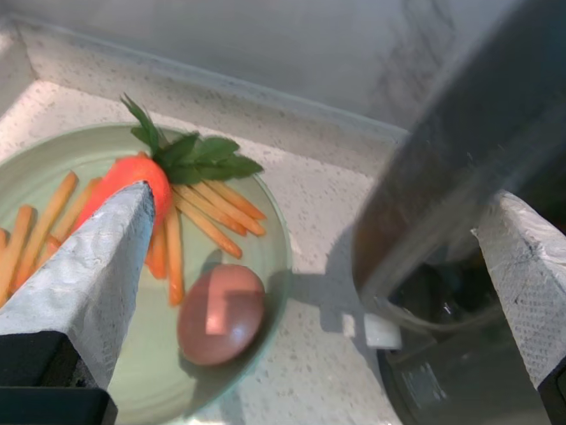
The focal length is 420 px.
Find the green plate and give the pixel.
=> (153, 350)
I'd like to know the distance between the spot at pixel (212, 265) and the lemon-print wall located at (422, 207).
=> Not in the image.
